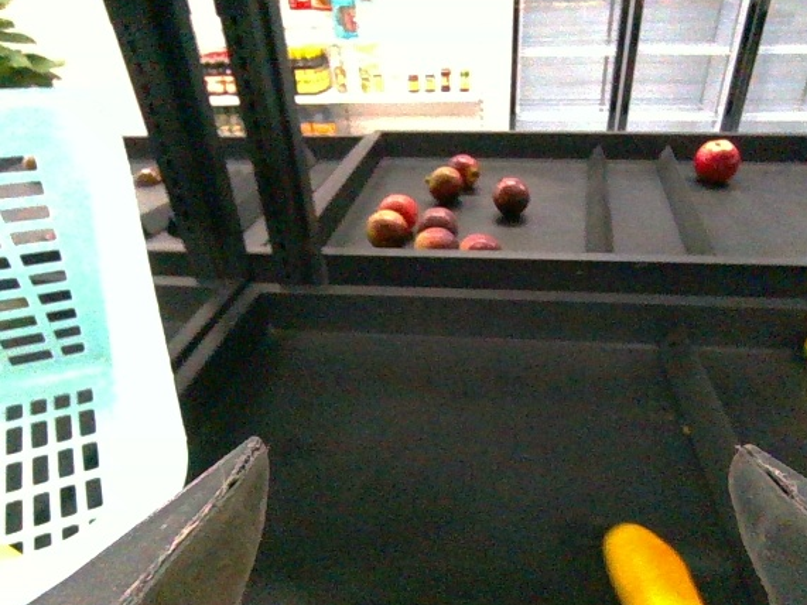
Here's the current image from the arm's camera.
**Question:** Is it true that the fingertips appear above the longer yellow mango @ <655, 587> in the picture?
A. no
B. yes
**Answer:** B

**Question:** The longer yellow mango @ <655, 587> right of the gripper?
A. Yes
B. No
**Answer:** A

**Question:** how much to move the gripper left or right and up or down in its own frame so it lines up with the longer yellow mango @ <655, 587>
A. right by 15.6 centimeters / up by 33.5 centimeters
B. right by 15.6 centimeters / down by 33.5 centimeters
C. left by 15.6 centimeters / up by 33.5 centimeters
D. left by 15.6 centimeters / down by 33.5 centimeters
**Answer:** B

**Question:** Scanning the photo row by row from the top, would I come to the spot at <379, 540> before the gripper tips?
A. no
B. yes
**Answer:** A

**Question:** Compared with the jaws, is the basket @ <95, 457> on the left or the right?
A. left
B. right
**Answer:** A

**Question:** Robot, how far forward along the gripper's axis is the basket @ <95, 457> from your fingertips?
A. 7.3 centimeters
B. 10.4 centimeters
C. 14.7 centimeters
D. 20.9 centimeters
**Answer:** D

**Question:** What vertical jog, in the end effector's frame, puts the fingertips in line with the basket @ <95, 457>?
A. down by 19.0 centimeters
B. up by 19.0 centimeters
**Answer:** A

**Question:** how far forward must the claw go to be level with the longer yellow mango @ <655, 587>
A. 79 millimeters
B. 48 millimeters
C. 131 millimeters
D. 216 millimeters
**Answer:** D

